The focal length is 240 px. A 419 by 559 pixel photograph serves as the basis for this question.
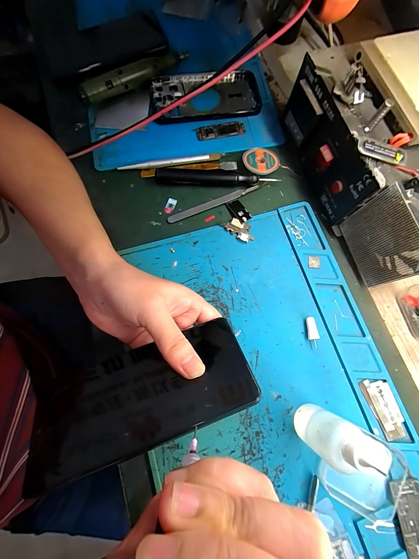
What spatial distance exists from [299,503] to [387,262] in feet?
0.783

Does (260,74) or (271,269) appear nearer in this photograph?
(271,269)

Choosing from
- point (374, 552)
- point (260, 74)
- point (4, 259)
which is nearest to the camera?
point (374, 552)

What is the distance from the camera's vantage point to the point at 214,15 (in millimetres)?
342

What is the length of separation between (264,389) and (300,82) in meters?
0.316

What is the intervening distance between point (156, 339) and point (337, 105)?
266 millimetres

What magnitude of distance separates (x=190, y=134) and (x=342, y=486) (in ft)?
1.356

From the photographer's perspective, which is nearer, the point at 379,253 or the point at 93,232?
the point at 93,232

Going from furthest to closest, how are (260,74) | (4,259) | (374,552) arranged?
(4,259)
(260,74)
(374,552)

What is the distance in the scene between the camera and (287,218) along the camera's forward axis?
11.24 inches

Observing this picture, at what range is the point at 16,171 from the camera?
0.229 meters

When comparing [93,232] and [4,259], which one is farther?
[4,259]

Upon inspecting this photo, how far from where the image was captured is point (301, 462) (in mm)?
222

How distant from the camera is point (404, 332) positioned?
0.262 m

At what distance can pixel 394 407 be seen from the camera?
23.4 cm

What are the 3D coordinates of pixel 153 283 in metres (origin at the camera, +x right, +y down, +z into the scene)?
(-0.046, 0.003, 0.195)

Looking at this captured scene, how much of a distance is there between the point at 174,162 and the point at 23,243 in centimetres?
120.4

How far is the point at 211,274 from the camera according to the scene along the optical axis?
266 millimetres

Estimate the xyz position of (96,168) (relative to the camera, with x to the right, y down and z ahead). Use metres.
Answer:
(-0.139, -0.136, 0.293)

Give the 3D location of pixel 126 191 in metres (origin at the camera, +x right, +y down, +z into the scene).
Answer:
(-0.101, -0.107, 0.290)

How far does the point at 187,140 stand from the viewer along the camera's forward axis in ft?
1.000

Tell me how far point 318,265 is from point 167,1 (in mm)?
426

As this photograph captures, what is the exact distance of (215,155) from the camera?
0.301 meters
